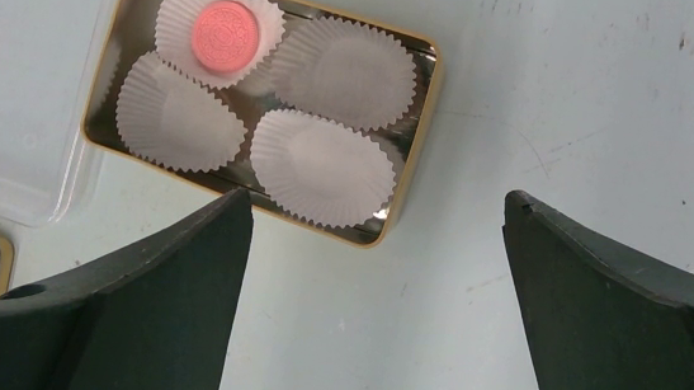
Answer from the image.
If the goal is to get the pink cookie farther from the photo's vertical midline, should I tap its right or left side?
right
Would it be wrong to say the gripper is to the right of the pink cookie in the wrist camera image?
no
